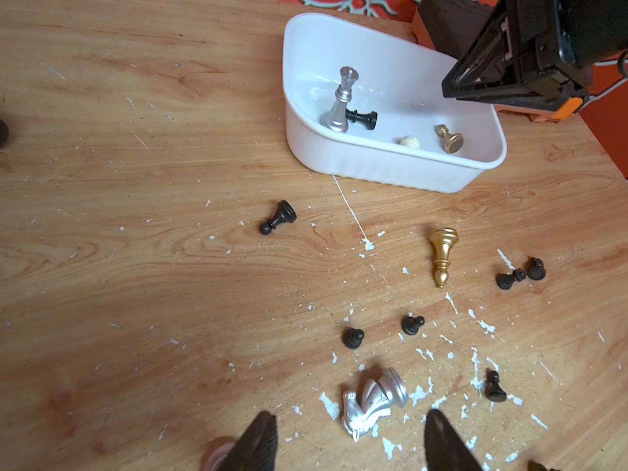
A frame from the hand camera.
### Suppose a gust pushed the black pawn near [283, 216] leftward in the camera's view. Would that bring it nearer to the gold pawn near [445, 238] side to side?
no

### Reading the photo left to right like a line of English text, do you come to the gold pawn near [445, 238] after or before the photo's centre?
after

